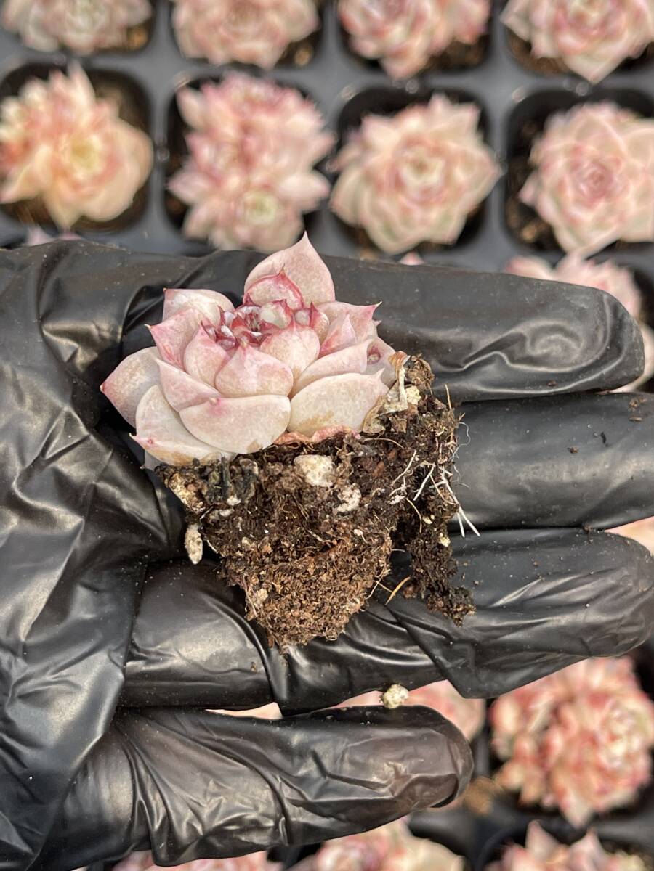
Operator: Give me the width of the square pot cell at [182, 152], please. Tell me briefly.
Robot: Somewhere near 2 in.
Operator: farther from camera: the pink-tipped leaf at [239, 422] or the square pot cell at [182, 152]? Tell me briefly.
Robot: It's the square pot cell.
